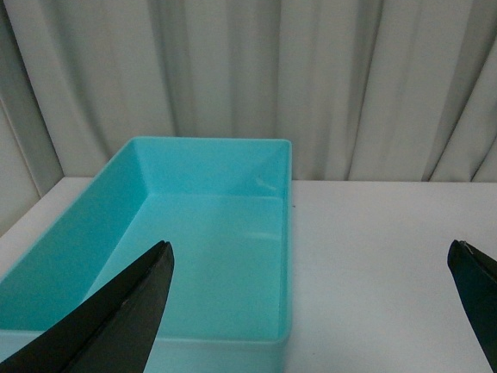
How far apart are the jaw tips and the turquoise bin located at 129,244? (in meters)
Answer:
0.424 meters
